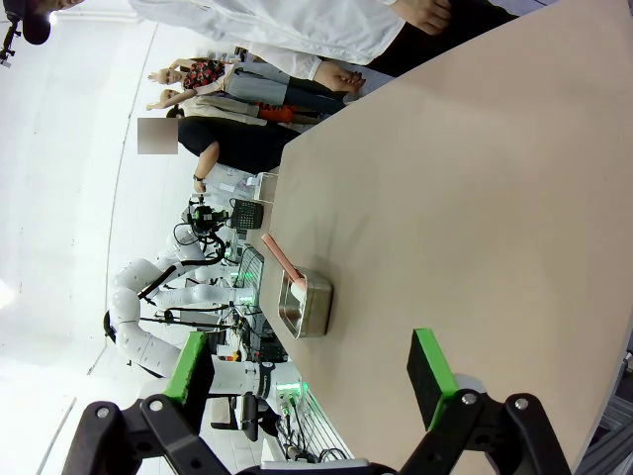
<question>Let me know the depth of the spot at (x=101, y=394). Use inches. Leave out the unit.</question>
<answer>131.8</answer>
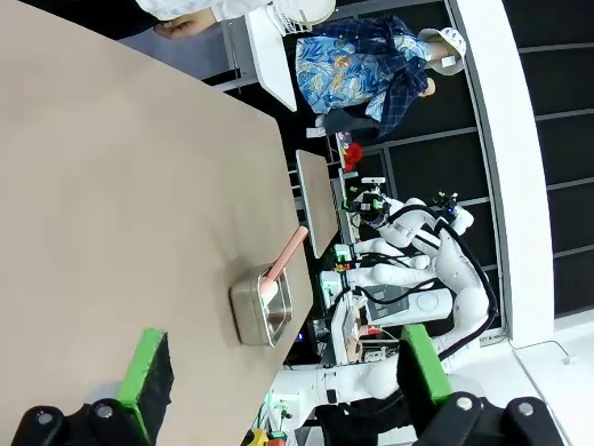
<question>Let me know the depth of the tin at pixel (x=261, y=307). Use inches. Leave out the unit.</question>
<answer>25.1</answer>
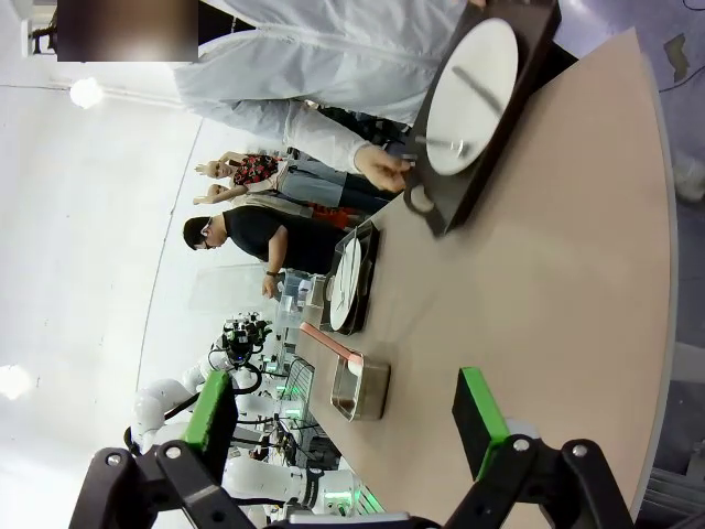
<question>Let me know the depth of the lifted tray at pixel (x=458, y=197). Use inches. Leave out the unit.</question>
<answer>21.5</answer>
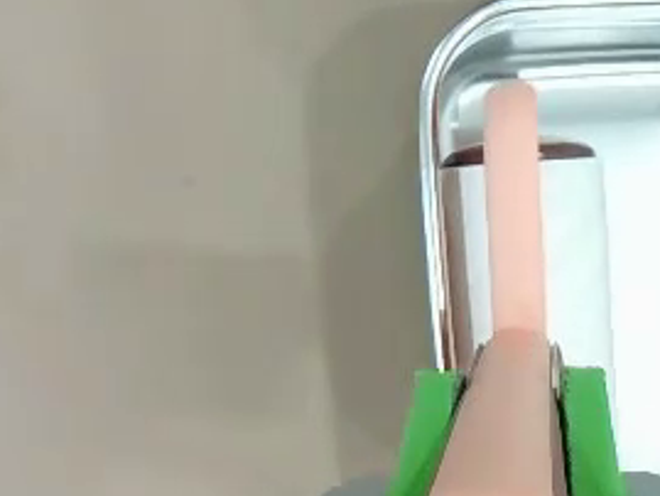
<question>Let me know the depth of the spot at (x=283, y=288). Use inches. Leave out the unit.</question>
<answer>10.4</answer>
